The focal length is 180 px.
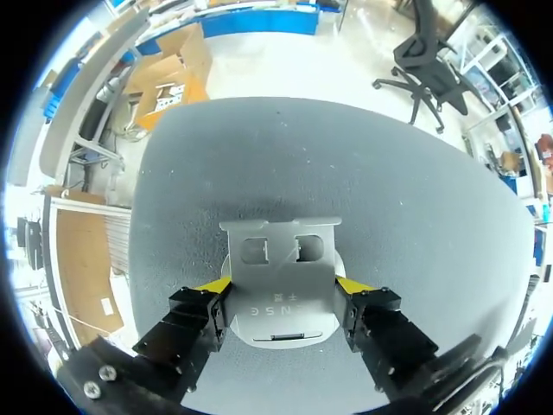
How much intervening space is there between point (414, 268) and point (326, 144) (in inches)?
5.43

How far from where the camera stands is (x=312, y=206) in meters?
0.136

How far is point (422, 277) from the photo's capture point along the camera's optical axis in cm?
13.1

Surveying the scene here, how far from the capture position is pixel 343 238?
0.438 ft

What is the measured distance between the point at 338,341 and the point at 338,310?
0.064 m

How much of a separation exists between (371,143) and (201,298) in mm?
170

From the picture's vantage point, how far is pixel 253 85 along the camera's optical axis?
3.133 ft

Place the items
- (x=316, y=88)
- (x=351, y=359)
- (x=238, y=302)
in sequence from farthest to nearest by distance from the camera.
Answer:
(x=316, y=88), (x=351, y=359), (x=238, y=302)

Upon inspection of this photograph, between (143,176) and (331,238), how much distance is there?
177 millimetres

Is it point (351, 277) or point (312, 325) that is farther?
point (351, 277)

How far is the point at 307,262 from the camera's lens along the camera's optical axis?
10.6 centimetres

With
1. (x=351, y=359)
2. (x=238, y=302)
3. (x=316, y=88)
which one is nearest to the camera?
(x=238, y=302)

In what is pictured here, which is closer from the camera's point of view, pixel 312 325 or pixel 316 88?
pixel 312 325

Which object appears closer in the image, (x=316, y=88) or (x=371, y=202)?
(x=371, y=202)

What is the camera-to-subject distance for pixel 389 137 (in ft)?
0.463

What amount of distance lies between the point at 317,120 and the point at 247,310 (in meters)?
0.157

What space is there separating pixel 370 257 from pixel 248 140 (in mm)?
138

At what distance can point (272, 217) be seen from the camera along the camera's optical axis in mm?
134

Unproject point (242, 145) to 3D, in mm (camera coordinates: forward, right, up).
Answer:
(139, -34, 56)

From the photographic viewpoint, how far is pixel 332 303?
0.105m

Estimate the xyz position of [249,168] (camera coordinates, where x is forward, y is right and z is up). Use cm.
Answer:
(13.7, -2.7, 3.6)

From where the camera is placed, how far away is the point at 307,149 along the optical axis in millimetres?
139

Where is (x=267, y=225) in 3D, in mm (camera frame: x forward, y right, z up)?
(107, -10, -7)
